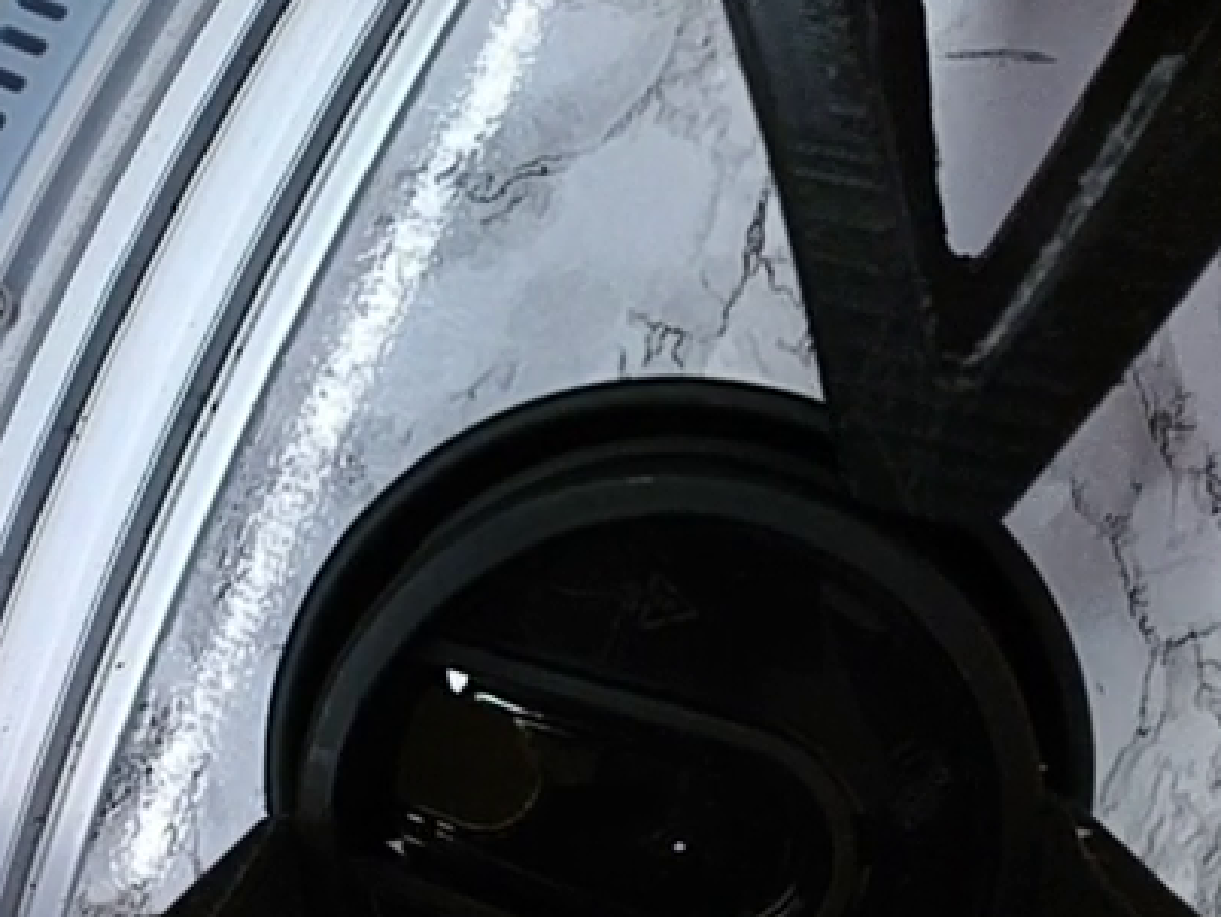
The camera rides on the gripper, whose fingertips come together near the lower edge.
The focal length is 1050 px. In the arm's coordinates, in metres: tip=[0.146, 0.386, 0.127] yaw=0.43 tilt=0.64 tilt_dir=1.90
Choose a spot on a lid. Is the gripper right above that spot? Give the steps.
Lid: at (654, 751)
Where the gripper would land: (669, 880)
Error right in the picture ~ -0.001 m
Error up in the picture ~ 0.015 m
Picture right, in the arm's axes = (cos(yaw), sin(yaw)) = (cos(0.43), sin(0.43)) = (0.909, 0.417)
Picture up, in the arm's axes = (-sin(yaw), cos(yaw)) = (-0.417, 0.909)
Move = error right * picture right + error up * picture up = -0.001 * (0.909, 0.417) + 0.015 * (-0.417, 0.909) = (-0.007, 0.013) m
Target = tip + move = (0.146, 0.386) + (-0.007, 0.013) = (0.139, 0.399) m
Distance to move = sqrt((-0.007)**2 + 0.013**2) = 0.015 m
Lined up (within 0.02 m)? 0.015 < 0.02, so yes
